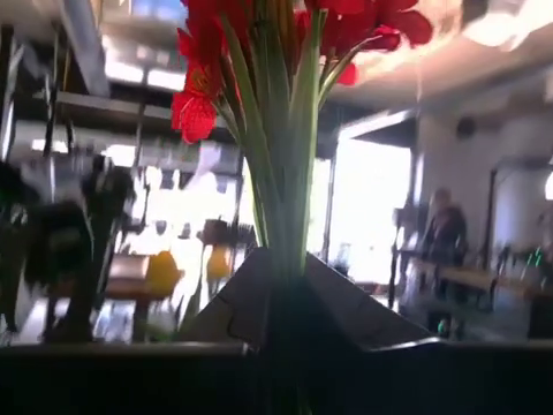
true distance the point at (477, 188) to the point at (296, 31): 435.6cm
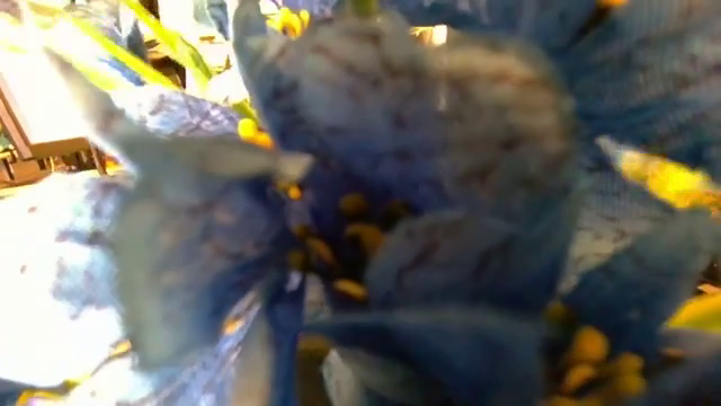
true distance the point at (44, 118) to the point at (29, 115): 1.5cm
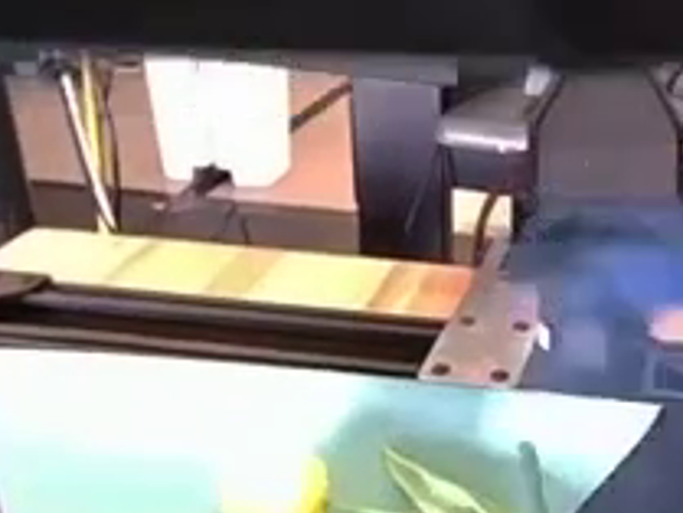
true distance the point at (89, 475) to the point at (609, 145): 27.1cm
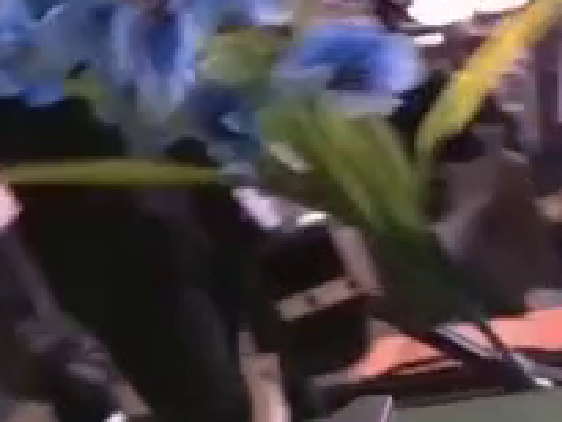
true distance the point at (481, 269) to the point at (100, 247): 59.8cm
